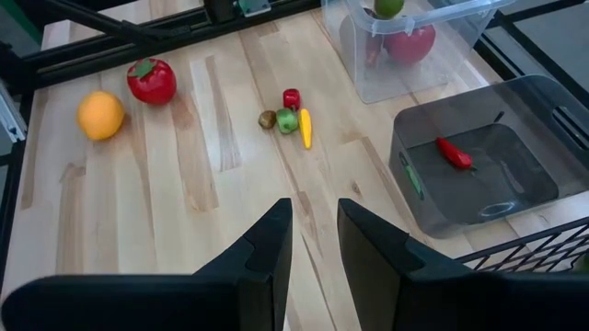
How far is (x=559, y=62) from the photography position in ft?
4.99

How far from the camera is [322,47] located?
1.681 feet

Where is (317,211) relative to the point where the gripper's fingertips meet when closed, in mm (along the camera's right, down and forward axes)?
(20, 40, 262)

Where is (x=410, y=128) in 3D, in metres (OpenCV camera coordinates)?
(0.142, -0.042, 0.359)

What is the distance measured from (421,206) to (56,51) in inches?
25.90

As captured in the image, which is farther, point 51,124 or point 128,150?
point 51,124

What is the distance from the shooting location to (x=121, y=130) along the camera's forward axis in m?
0.46

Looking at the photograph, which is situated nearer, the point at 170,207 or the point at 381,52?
the point at 381,52

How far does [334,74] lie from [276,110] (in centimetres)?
11.3

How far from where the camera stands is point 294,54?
51.0 cm

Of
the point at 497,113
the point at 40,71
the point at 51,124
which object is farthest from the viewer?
the point at 40,71

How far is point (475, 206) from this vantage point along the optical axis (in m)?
0.35

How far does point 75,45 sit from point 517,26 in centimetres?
210.1

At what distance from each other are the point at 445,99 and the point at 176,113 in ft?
1.24

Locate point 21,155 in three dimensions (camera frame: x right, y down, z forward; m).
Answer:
(-0.417, -0.011, 0.456)

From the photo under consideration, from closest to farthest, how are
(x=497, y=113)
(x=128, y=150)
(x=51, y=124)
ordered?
1. (x=497, y=113)
2. (x=128, y=150)
3. (x=51, y=124)

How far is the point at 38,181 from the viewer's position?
0.43 meters

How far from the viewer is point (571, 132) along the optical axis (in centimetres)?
33.2

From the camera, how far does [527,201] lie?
1.153 feet

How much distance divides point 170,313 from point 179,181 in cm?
40.0

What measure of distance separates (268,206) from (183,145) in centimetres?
16.2

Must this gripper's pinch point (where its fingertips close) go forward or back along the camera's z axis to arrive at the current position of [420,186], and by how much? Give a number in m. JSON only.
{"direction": "forward", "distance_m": 0.195}

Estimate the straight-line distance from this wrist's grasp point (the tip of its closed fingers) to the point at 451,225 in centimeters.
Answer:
23.2

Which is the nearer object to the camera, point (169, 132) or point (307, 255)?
point (307, 255)

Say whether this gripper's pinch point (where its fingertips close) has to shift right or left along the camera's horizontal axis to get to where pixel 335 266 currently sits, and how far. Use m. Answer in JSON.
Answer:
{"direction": "right", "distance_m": 0.038}

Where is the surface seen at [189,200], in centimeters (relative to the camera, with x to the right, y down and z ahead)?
(-13.6, 4.9, 39.4)

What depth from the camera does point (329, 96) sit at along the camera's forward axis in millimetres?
459
